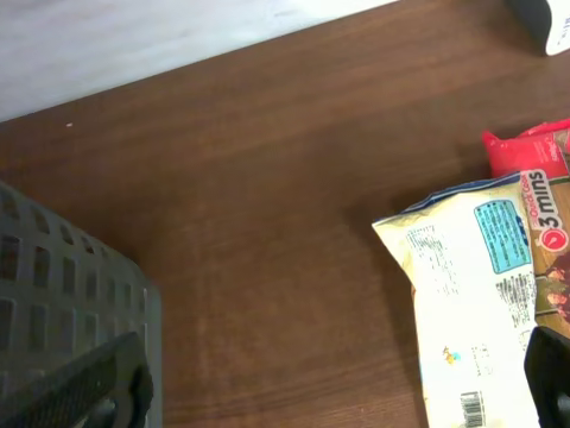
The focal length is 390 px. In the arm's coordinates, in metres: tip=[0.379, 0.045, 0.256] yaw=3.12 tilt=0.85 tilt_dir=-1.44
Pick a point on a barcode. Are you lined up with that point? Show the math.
Barcode: pixel (473, 409)
Where the gripper would land if lowered straight down: (386, 363)
Error right in the picture ≈ 0.067 m
Error up in the picture ≈ -0.035 m
Picture right, in the arm's axes = (cos(yaw), sin(yaw)) = (cos(3.12), sin(3.12)) = (-1.000, 0.022)
Picture up, in the arm's axes = (-sin(yaw), cos(yaw)) = (-0.022, -1.000)
Move = error right × picture right + error up × picture up = 0.067 × (-1.000, 0.022) + (-0.035) × (-0.022, -1.000) = (-0.066, 0.036) m
Target = tip + move = (0.379, 0.045) + (-0.066, 0.036) = (0.313, 0.081) m
Distance to move = √((-0.066)² + 0.036²) = 0.075 m
Lined up (within 0.02 m)? 0.075 ≥ 0.02, so no
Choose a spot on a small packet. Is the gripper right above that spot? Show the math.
Small packet: pixel (457, 243)
Where the gripper would land if lowered straight down: (386, 363)
Error right in the picture ≈ 0.064 m
Error up in the picture ≈ 0.094 m
Picture right, in the arm's axes = (cos(yaw), sin(yaw)) = (cos(3.12), sin(3.12)) = (-1.000, 0.022)
Picture up, in the arm's axes = (-sin(yaw), cos(yaw)) = (-0.022, -1.000)
Move = error right × picture right + error up × picture up = 0.064 × (-1.000, 0.022) + 0.094 × (-0.022, -1.000) = (-0.066, -0.093) m
Target = tip + move = (0.379, 0.045) + (-0.066, -0.093) = (0.313, -0.048) m
Distance to move = √((-0.066)² + (-0.093)²) = 0.114 m
Lined up (within 0.02 m)? 0.114 ≥ 0.02, so no
